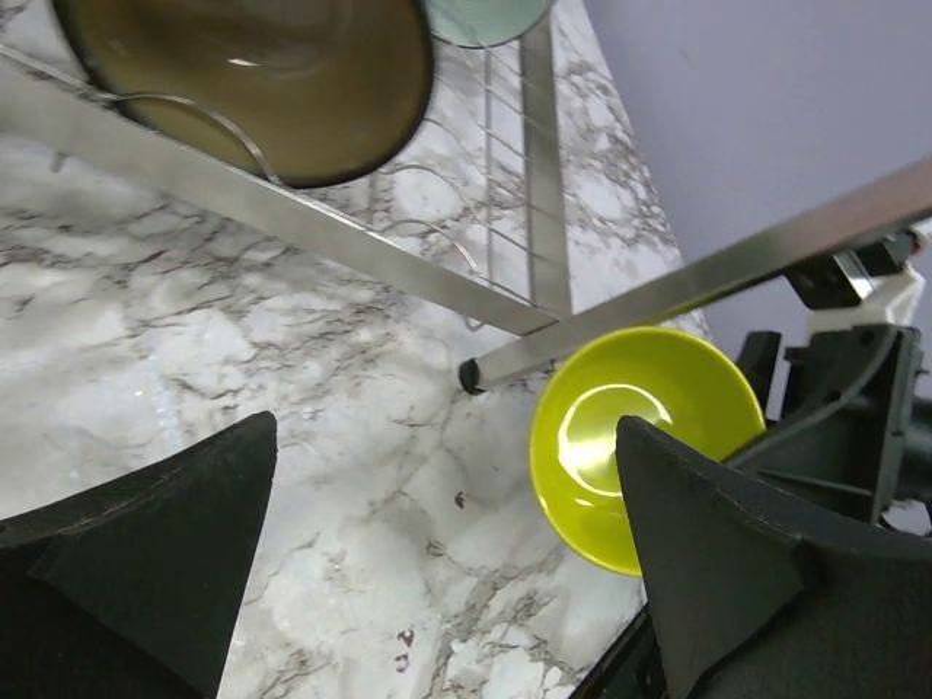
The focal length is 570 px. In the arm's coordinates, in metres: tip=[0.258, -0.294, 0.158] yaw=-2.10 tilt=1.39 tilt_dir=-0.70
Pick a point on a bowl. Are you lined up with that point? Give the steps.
Bowl: at (658, 374)
Going straight down, the gripper lands at: (228, 506)
Error right in the image ≈ 0.154 m
Error up in the image ≈ 0.067 m
Image right, in the arm's axes = (cos(yaw), sin(yaw)) = (cos(-2.10), sin(-2.10)) = (-0.505, -0.863)
Image up, in the arm's axes = (-sin(yaw), cos(yaw)) = (0.863, -0.505)
Move = error right × image right + error up × image up = 0.154 × (-0.505, -0.863) + 0.067 × (0.863, -0.505) = (-0.020, -0.167) m
Goal = tip + move = (0.258, -0.294) + (-0.020, -0.167) = (0.238, -0.461) m
Distance to move = √((-0.020)² + (-0.167)²) = 0.168 m
Lined up (within 0.02 m)? 0.168 ≥ 0.02, so no
